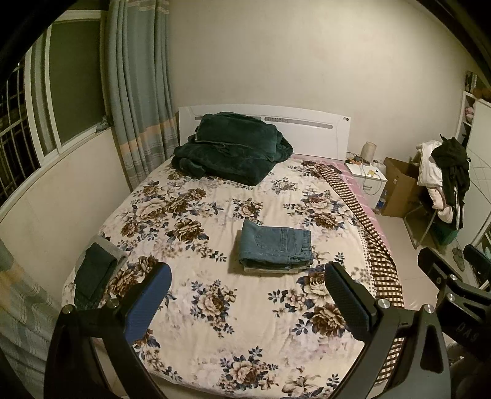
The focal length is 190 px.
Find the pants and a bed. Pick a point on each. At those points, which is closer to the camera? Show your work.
Pants: pixel (275, 245), depth ≈ 79.1 cm
Bed: pixel (215, 322), depth ≈ 61.3 cm
Depths: 61.3 < 79.1
Answer: bed
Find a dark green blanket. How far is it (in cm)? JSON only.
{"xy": [230, 150], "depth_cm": 136.5}
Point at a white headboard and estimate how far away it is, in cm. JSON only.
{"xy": [307, 135], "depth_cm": 173.8}
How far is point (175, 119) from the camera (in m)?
1.844
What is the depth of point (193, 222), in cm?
101.6
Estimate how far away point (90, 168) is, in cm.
99.4
